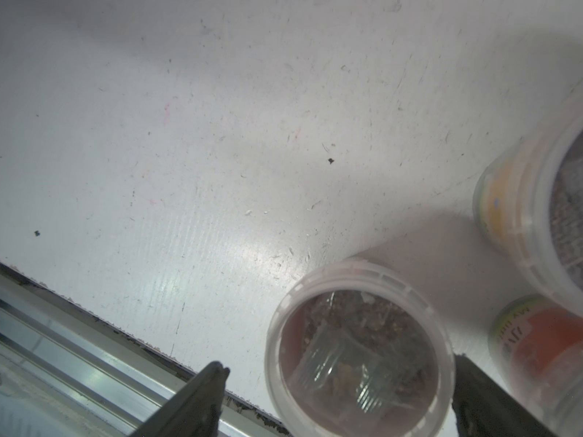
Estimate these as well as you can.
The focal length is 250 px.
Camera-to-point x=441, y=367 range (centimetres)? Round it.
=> 8 centimetres
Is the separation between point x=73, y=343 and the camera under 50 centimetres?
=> Yes
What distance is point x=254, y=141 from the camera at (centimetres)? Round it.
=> 16 centimetres
